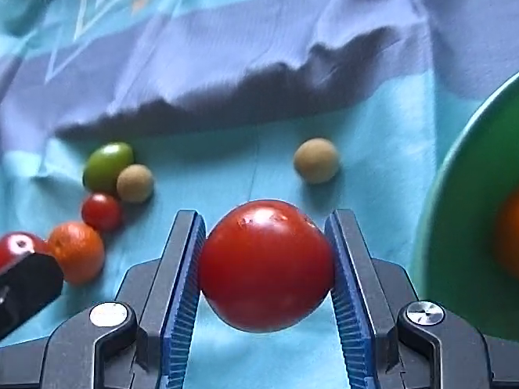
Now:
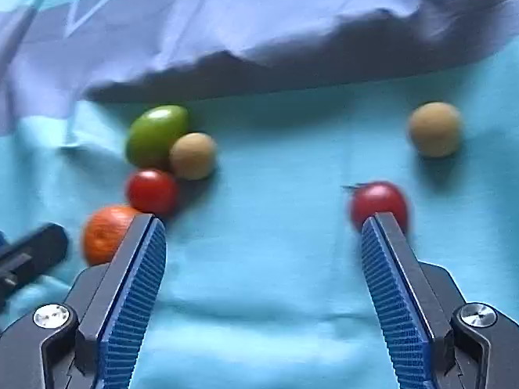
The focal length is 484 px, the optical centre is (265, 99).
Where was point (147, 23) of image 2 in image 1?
[110, 73]
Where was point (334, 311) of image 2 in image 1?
hidden
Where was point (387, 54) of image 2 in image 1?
[284, 99]
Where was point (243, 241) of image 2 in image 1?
hidden
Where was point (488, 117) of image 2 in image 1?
[360, 150]
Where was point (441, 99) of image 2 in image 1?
[321, 136]
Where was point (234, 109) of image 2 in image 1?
[168, 146]
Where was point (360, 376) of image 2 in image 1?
[244, 357]
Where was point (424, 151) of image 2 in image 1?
[306, 179]
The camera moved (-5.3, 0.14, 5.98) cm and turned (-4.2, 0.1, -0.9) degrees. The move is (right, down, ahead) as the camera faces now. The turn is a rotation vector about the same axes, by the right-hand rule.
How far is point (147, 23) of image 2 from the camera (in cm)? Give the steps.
Match in image 1: (110, 73)
Lens distortion: too large to triangulate
Depth by eye ≈ 37.8 cm
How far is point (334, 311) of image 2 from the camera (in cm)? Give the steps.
Match in image 1: hidden, so can't triangulate
Depth by eye ≈ 19.9 cm
